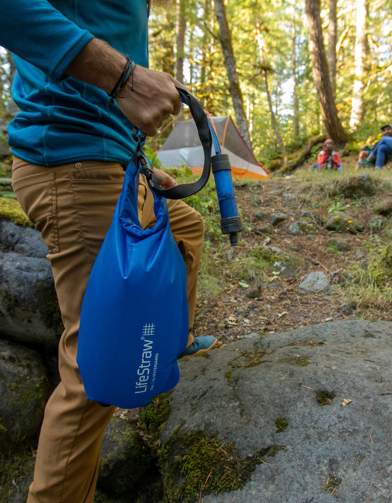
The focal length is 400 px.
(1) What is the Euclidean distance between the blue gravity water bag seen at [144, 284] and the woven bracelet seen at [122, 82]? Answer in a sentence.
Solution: They're about 29.6 cm apart.
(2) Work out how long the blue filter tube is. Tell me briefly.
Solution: 15.3 cm end to end.
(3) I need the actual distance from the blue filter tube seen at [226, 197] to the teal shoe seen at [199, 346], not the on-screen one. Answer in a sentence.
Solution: My estimate is 49.8 cm.
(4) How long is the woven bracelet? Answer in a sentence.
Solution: I'd say 8.3 cm.
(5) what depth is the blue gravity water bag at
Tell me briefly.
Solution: 54.2 cm or so.
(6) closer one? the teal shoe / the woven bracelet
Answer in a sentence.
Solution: The woven bracelet is in front.
